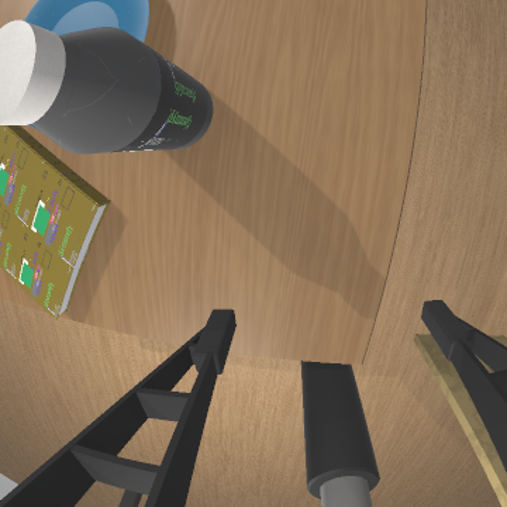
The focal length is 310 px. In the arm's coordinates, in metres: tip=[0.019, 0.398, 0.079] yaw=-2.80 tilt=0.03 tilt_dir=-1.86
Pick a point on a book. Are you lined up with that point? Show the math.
Book: at (27, 211)
Going straight down, the gripper lands at: (309, 226)
Gap right in the picture: about -0.228 m
Gap up in the picture: about 0.032 m
Picture right, in the arm's axes = (cos(yaw), sin(yaw)) = (cos(-2.80), sin(-2.80)) = (-0.942, -0.335)
Picture up, in the arm's axes = (-sin(yaw), cos(yaw)) = (0.335, -0.942)
Move = gap right * picture right + gap up * picture up = -0.228 * (-0.942, -0.335) + 0.032 * (0.335, -0.942) = (0.225, 0.046) m
Target = tip + move = (0.019, 0.398) + (0.225, 0.046) = (0.244, 0.444) m
Distance to move = sqrt(0.225^2 + 0.046^2) = 0.230 m
Lined up (within 0.02 m)? 0.230 >= 0.02, so no
